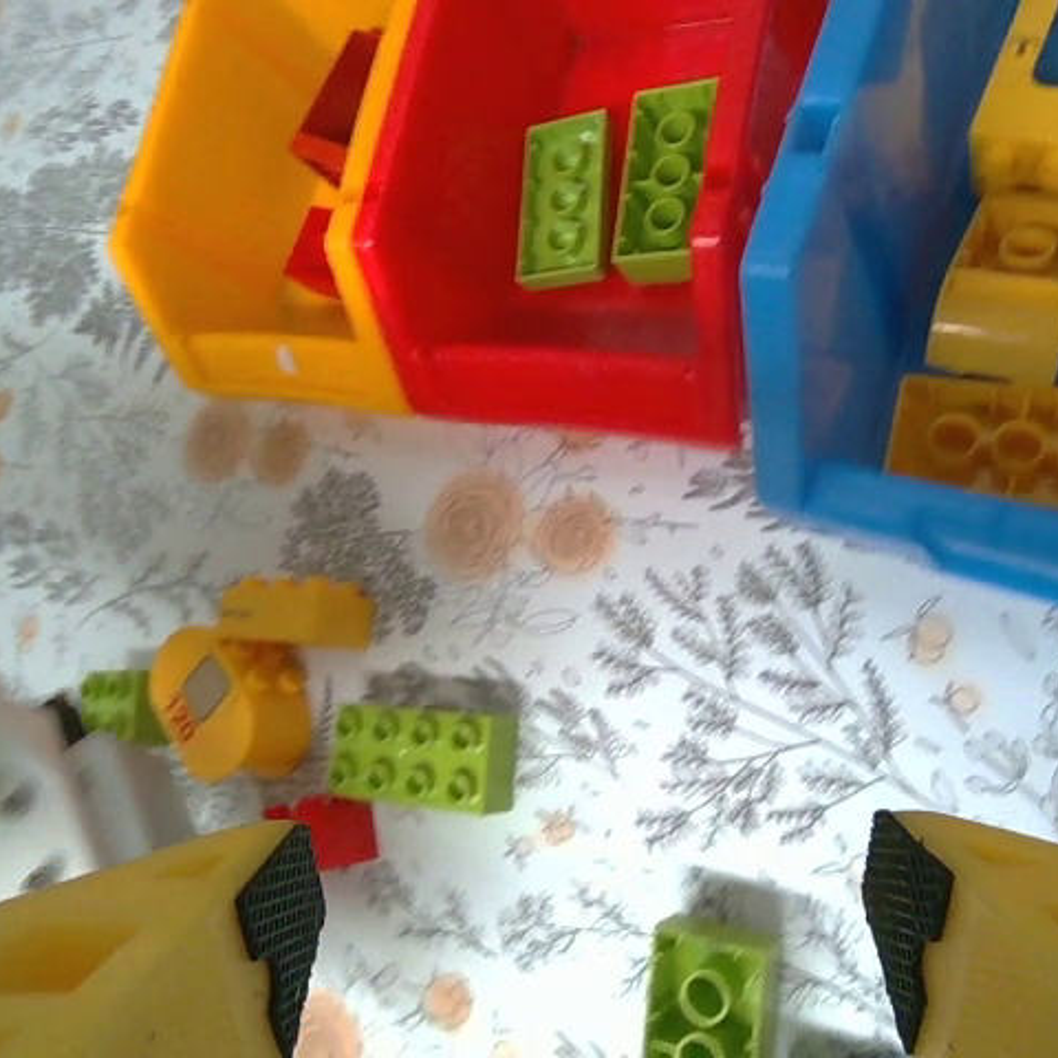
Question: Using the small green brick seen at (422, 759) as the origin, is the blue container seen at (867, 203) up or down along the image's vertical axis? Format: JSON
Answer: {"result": "up"}

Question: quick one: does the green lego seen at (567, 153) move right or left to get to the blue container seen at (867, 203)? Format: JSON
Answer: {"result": "right"}

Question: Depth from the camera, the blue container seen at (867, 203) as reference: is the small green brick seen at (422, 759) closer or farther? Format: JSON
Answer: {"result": "farther"}

